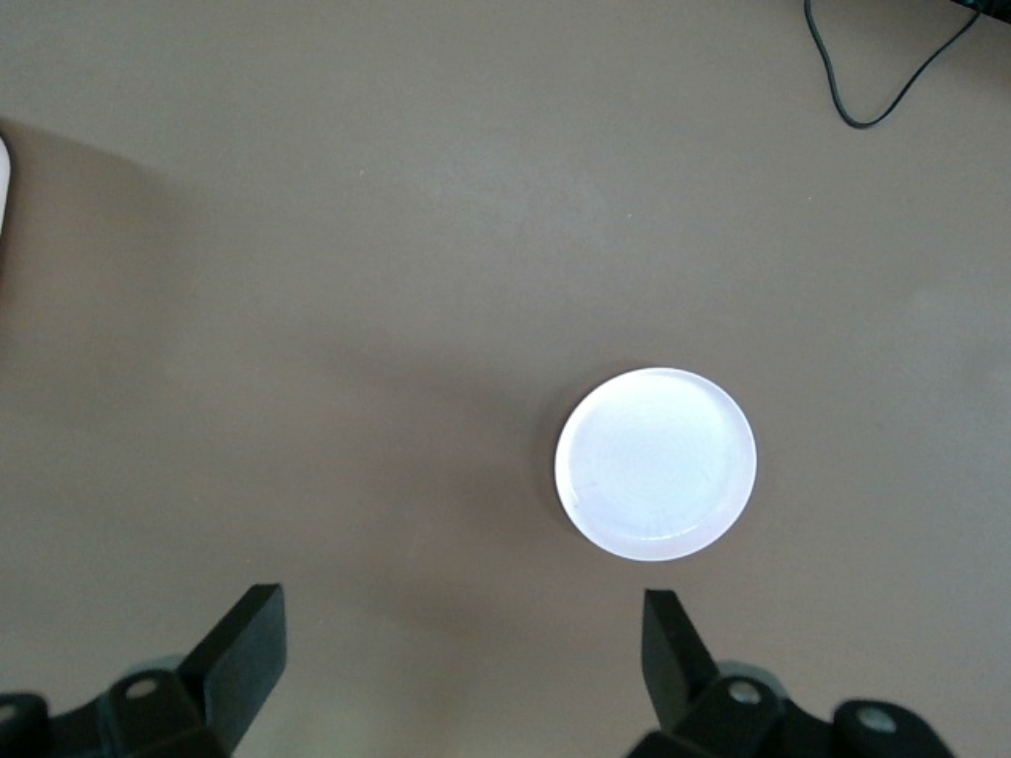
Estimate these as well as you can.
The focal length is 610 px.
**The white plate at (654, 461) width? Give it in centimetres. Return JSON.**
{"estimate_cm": 18.4}

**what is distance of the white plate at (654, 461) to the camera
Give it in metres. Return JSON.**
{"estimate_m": 0.575}

